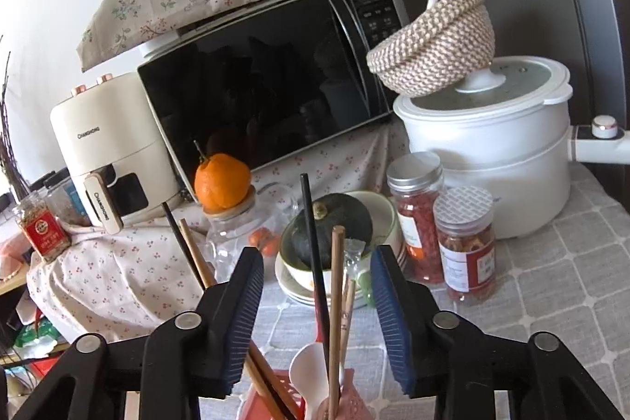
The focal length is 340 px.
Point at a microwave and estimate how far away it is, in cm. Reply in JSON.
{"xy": [273, 77], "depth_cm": 54.4}
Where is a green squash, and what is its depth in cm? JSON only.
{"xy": [335, 209], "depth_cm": 39.2}
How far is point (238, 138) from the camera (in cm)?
55.8
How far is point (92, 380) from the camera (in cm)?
4.7
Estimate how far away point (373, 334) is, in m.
0.329
